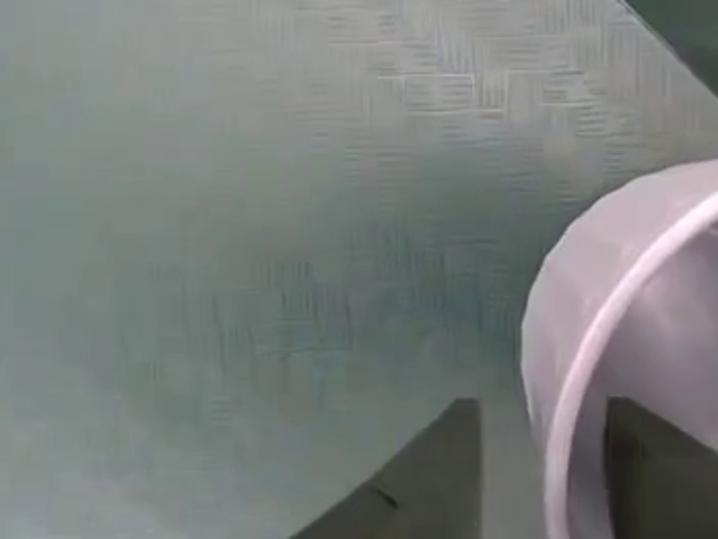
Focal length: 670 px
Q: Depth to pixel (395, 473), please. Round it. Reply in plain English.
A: The range from the camera to pixel (395, 473) is 0.08 metres.
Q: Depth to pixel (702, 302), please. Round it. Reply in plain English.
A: The range from the camera to pixel (702, 302) is 0.15 metres.
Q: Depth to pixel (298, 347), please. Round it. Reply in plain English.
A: The range from the camera to pixel (298, 347) is 0.17 metres.
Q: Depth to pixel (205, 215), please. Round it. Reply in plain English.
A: The range from the camera to pixel (205, 215) is 0.17 metres.
